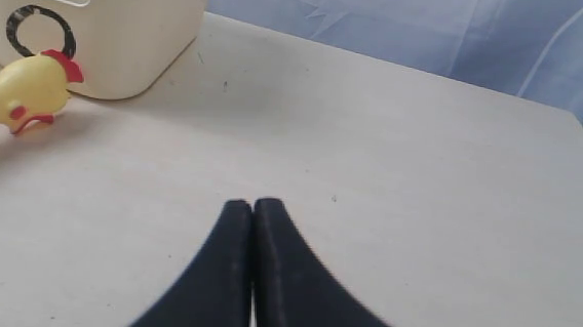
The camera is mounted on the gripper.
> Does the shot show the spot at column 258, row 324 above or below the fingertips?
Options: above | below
below
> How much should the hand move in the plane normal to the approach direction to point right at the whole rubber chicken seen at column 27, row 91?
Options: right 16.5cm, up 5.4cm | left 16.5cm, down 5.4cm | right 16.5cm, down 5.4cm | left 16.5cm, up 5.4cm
left 16.5cm, down 5.4cm
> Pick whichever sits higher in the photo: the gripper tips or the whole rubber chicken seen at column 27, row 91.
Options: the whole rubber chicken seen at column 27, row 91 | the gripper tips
the whole rubber chicken seen at column 27, row 91
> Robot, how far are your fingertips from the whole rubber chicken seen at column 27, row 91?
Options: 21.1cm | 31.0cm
31.0cm
